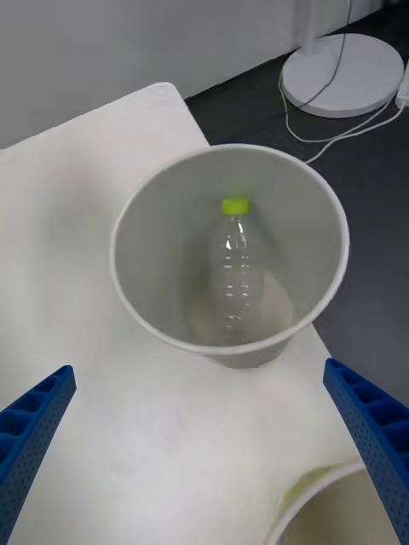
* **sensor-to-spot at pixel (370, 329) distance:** 1156 mm.
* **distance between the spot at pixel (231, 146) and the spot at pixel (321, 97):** 1570 mm.
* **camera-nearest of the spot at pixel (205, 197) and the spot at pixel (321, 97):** The spot at pixel (205, 197).
